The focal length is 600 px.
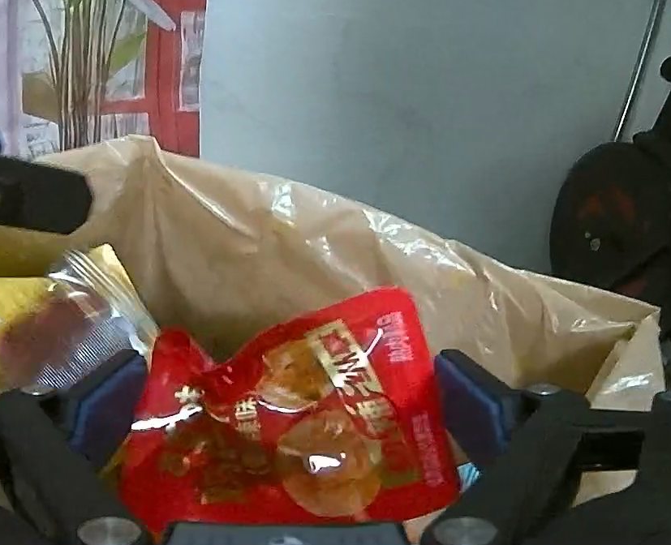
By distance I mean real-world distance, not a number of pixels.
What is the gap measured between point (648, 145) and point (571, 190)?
0.270 meters

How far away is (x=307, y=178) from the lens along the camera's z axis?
126.2 cm

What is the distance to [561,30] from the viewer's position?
1259 millimetres

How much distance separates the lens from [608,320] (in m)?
0.231

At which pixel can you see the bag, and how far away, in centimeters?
(290,233), 29.6 centimeters

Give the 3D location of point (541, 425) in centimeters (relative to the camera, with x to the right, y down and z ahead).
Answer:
(3.1, 2.3, 8.5)

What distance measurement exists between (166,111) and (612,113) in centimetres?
115.3

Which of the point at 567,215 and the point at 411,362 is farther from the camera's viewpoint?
the point at 567,215

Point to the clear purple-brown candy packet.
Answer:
[70, 332]

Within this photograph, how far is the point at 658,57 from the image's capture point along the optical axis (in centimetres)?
133.5

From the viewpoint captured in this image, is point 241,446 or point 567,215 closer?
point 241,446

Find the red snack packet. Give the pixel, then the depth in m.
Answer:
(298,420), 0.123 m

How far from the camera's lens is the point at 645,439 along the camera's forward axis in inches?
3.09

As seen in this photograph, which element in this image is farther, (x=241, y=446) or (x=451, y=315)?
(x=451, y=315)

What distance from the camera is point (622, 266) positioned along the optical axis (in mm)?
1197

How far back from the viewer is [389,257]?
0.905ft

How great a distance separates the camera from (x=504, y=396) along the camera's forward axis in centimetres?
9.9

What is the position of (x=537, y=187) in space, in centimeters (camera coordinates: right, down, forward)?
(51.0, -20.4, 145.4)

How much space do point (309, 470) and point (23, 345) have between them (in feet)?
0.381

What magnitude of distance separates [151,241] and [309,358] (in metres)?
0.234
